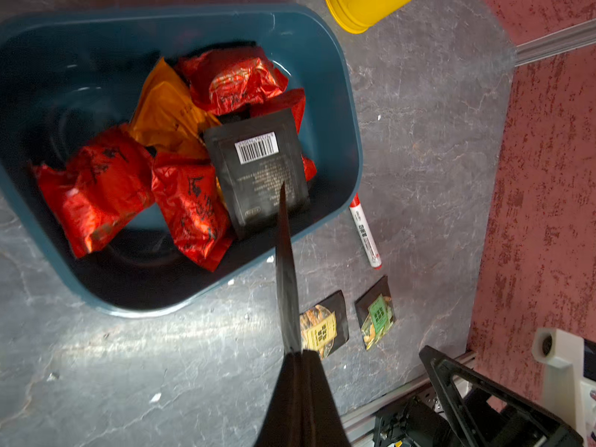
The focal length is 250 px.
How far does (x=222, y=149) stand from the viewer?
199 millimetres

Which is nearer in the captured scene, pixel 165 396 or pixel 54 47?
pixel 54 47

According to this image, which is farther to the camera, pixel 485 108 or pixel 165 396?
pixel 485 108

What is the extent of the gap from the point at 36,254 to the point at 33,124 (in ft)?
0.27

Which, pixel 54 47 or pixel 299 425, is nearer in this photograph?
pixel 299 425

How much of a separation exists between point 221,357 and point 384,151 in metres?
0.33

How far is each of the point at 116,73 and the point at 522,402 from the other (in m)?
0.38

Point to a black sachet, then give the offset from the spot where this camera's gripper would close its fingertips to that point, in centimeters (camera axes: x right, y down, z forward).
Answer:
(256, 174), offset (-3.7, -8.9, 12.1)

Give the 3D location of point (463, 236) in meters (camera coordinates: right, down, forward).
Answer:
(0.366, 0.027, 0.549)

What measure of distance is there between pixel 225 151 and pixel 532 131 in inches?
30.15

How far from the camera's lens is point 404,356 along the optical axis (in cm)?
47.3

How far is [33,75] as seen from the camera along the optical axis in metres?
0.14

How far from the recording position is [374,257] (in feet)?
1.19

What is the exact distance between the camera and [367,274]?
38.3cm

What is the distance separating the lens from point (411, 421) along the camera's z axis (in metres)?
0.45

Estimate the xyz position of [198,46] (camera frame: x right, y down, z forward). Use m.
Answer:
(-0.075, -0.126, 0.191)

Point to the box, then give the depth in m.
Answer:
(349,96), 0.232 m

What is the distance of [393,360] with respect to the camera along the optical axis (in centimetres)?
45.2

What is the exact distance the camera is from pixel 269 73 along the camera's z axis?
0.20 m
